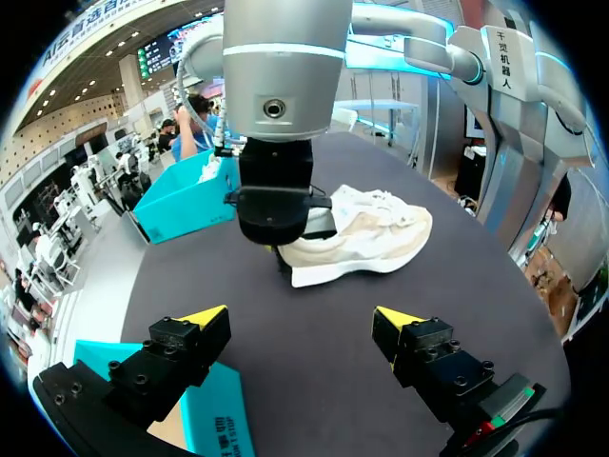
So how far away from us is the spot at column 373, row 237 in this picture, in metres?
approximately 0.282 metres
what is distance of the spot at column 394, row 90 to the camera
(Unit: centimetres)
approximately 281.2 centimetres
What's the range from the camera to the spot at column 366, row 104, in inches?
approximately 77.2 inches
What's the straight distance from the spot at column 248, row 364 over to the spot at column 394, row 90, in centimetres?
approximately 426.9 centimetres
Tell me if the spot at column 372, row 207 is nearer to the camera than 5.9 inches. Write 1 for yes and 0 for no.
0
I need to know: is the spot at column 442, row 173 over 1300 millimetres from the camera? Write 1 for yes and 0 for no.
1
